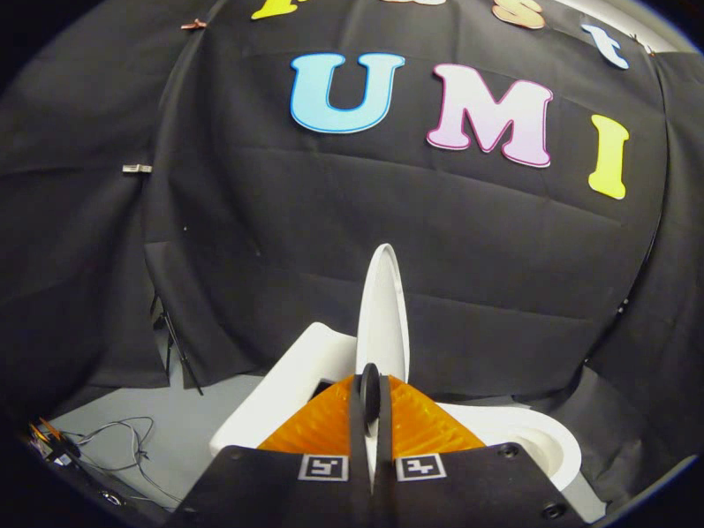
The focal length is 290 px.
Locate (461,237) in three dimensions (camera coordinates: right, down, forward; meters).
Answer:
(0.331, -0.090, 0.817)

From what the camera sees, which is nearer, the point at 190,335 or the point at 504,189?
the point at 504,189

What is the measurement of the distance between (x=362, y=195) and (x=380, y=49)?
56.8cm

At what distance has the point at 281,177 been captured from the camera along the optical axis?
2.801ft

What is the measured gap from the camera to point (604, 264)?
0.720 meters

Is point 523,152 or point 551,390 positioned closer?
point 523,152

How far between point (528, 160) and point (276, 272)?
94.1 cm

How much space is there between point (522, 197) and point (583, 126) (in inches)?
15.63

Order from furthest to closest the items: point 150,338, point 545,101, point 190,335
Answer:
point 190,335 → point 150,338 → point 545,101

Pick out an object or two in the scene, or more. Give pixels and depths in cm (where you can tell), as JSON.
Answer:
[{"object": "thin black stand leg", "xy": [173, 336], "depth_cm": 104.5}, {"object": "white toilet lid", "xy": [384, 305]}, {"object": "white toilet tank", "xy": [291, 375]}]

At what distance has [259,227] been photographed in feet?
3.065

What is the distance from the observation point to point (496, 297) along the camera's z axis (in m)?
0.859

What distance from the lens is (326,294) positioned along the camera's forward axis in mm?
985

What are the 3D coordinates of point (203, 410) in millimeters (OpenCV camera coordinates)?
(-729, 804, 1045)

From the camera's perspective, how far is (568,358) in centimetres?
88.8

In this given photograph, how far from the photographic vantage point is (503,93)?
0.615m

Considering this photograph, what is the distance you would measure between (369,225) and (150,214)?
0.822 metres

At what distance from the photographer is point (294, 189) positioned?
0.862m
